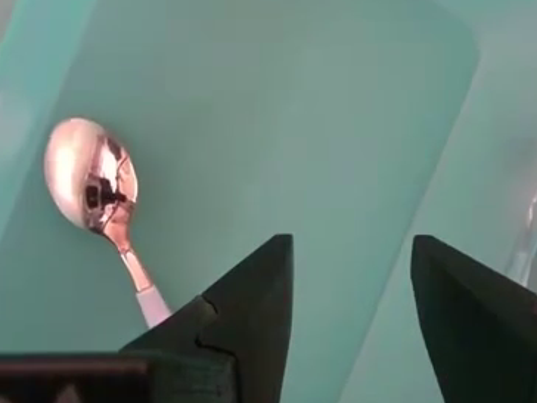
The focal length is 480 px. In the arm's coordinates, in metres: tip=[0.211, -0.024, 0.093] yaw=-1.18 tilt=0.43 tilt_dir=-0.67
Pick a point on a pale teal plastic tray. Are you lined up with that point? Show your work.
Pale teal plastic tray: at (276, 34)
Spot straight below the gripper: (248, 184)
Offset right in the image ≈ 0.013 m
Offset up in the image ≈ 0.062 m
Image right, in the arm's axes = (cos(yaw), sin(yaw)) = (cos(-1.18), sin(-1.18)) = (0.381, -0.925)
Image up, in the arm's axes = (-sin(yaw), cos(yaw)) = (0.925, 0.381)
Move = offset right × image right + offset up × image up = 0.013 × (0.381, -0.925) + 0.062 × (0.925, 0.381) = (0.062, 0.012) m
Goal = tip + move = (0.211, -0.024) + (0.062, 0.012) = (0.273, -0.012) m
Length of the move = √(0.062² + 0.012²) = 0.063 m
Lined up (within 0.02 m)? 0.063 ≥ 0.02, so no
